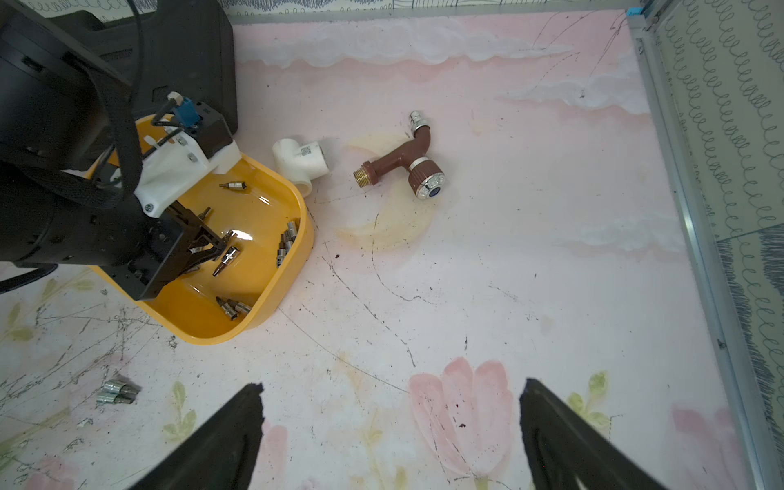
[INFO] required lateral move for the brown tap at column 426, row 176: right
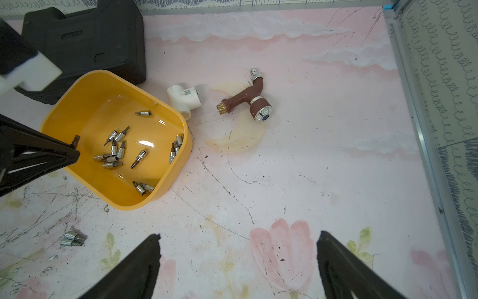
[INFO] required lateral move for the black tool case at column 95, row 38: left
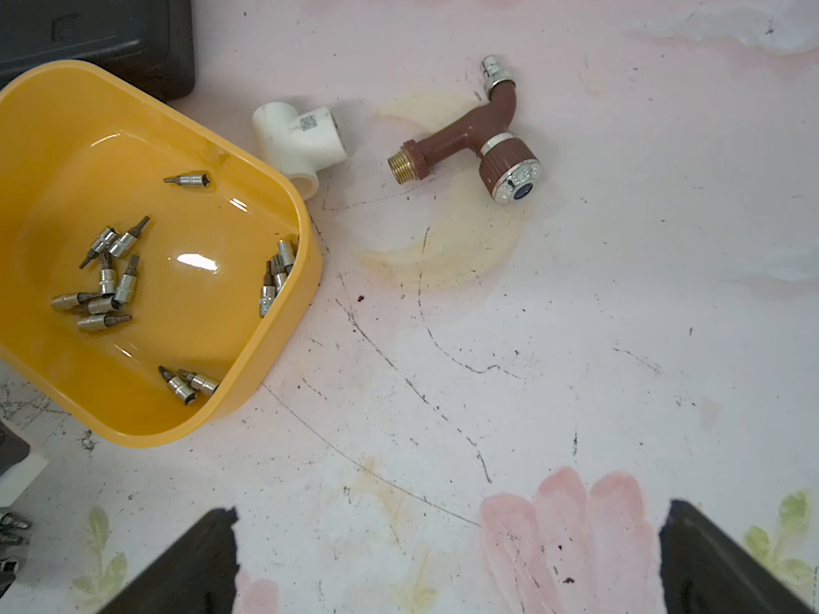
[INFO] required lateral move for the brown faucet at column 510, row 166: right
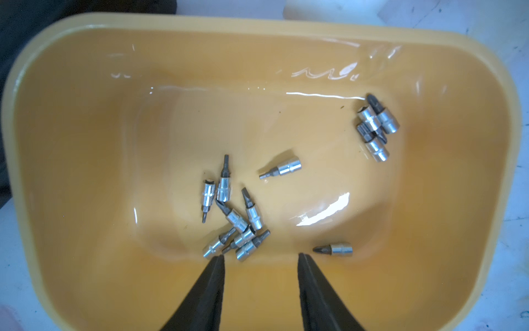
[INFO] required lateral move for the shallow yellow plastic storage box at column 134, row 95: left
